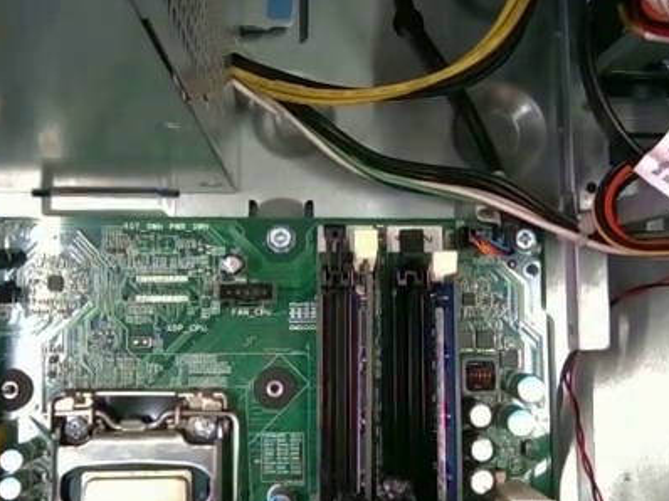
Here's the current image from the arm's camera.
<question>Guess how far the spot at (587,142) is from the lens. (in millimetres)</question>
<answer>About 209 mm from the camera.</answer>
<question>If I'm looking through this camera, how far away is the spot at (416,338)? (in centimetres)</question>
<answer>Roughly 18 cm.</answer>
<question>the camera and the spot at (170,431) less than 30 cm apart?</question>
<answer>yes</answer>
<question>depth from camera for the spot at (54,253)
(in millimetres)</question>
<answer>Somewhere near 192 mm.</answer>
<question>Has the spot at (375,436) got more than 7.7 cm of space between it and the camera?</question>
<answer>yes</answer>
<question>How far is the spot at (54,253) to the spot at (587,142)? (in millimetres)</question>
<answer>~165 mm</answer>
